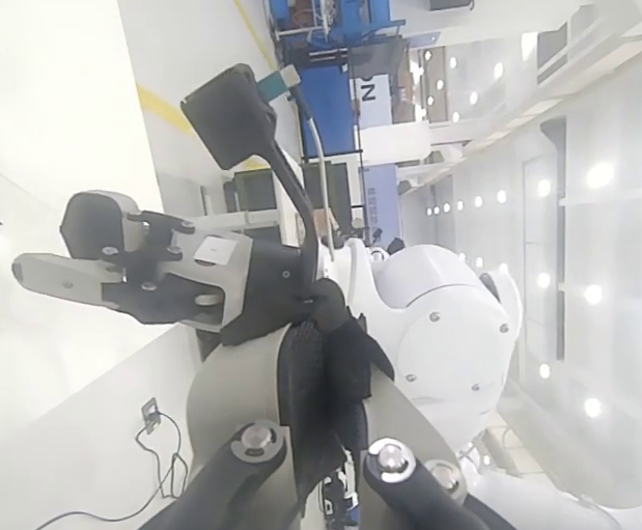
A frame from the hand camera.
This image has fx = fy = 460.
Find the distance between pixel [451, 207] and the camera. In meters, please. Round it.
6.9
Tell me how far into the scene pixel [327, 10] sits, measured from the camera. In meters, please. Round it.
5.7
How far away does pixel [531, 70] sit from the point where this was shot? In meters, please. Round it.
6.2
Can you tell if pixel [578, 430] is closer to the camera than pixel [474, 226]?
yes
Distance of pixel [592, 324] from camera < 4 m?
no
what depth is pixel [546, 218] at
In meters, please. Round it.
6.4
